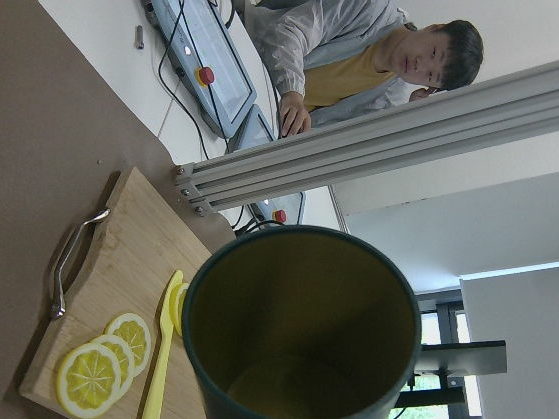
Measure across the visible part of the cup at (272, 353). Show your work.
Actual span ≈ 7.3 cm
Edges: (187, 353), (417, 353)
Span in pixels = 417 − 187 = 230 px
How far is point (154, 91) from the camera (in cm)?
74.6
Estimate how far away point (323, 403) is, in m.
0.205
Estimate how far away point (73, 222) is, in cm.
41.4
